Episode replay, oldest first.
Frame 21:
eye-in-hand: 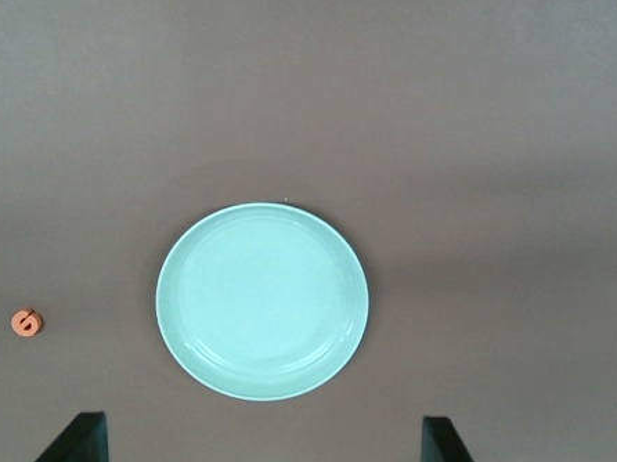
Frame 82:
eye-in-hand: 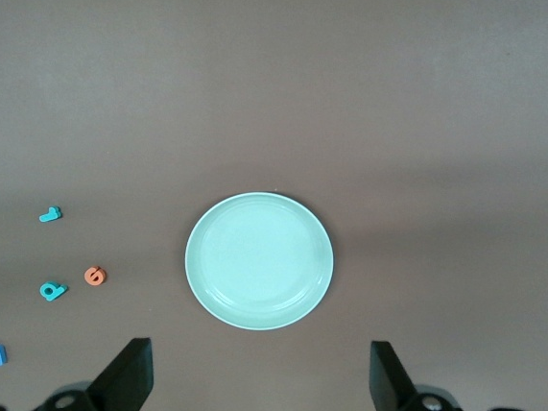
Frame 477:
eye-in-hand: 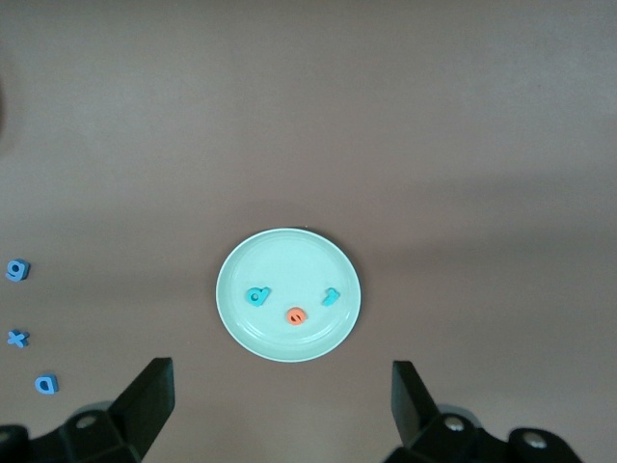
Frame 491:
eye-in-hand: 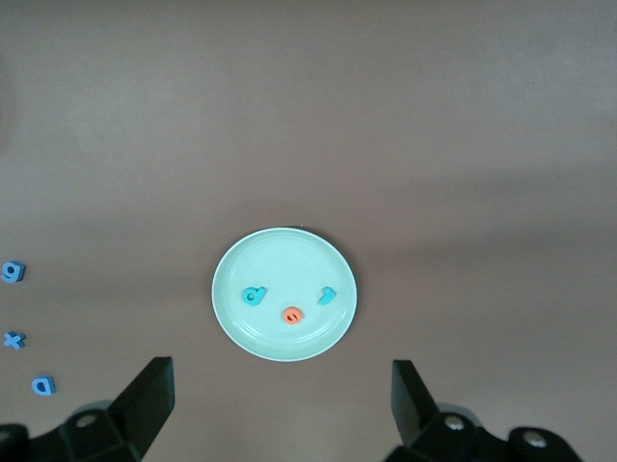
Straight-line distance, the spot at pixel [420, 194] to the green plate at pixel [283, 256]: 7.8 inches.
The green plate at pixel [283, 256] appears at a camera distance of 20.0 inches.
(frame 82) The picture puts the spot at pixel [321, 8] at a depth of 17.4 inches.
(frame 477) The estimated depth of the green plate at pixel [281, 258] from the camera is 20.1 inches.
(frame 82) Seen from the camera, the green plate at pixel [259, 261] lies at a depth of 20.0 inches.
